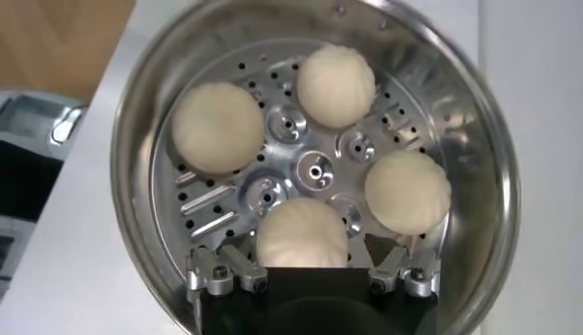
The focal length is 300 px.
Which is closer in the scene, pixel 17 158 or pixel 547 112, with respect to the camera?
pixel 547 112

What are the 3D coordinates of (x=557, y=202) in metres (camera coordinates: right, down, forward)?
(0.406, 0.052, 0.458)

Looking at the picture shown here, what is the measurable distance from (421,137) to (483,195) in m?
0.086

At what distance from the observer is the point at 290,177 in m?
0.269

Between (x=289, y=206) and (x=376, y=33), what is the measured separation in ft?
0.616

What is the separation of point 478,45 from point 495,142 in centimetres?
43.8

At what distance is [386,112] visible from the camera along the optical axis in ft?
1.016

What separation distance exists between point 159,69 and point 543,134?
0.538 meters

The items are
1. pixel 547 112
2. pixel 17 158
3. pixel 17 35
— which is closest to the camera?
pixel 547 112

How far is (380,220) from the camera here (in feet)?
0.880

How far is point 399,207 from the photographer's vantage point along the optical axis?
0.249 meters

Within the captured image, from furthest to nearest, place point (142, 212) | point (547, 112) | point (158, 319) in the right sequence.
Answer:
point (547, 112)
point (158, 319)
point (142, 212)

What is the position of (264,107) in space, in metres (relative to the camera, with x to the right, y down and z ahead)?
(-0.029, -0.058, 0.282)

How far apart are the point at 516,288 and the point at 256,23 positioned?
47.5cm

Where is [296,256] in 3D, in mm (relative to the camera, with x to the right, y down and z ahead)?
(1, 61, 207)

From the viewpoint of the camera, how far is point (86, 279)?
343 millimetres

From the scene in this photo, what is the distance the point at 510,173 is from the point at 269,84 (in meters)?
0.219

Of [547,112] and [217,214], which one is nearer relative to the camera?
[217,214]

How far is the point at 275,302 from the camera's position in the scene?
0.450ft

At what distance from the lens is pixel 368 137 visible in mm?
297

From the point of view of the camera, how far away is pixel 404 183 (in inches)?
9.63

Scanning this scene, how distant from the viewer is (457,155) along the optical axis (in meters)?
0.284
